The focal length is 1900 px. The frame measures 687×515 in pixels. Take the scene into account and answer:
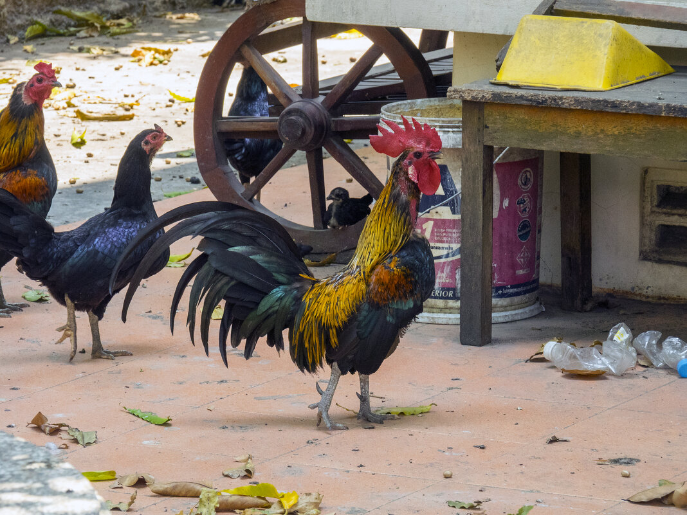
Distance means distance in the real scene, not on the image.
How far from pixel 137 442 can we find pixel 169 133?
39.7 feet

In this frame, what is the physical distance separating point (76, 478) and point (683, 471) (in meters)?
2.96

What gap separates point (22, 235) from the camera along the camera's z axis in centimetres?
928

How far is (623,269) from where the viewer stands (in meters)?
11.4

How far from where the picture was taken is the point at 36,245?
30.8ft

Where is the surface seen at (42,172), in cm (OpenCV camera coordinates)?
(-180, -51, 1138)

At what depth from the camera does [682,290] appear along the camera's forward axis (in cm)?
1108

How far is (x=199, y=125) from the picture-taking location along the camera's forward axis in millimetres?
13484

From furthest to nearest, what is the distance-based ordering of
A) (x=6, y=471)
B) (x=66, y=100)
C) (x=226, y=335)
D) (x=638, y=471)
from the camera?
(x=66, y=100) → (x=226, y=335) → (x=638, y=471) → (x=6, y=471)

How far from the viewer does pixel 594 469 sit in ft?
22.9

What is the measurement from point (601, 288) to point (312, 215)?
3647 millimetres

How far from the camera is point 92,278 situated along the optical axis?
31.1ft

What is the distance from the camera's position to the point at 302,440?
7.75 meters

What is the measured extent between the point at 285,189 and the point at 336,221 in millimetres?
3987

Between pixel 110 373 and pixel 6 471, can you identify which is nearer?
pixel 6 471

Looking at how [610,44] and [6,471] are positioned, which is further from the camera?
[610,44]

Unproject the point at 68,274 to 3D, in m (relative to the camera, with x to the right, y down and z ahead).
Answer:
(-1.37, 0.08, 9.48)

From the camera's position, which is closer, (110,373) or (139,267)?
(139,267)

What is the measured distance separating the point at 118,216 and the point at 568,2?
2585 mm

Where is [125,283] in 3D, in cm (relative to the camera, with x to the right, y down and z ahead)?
(-113, 14, 985)

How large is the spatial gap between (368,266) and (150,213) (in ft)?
7.94

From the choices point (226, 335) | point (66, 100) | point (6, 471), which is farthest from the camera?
point (66, 100)

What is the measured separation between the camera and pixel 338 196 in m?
12.3
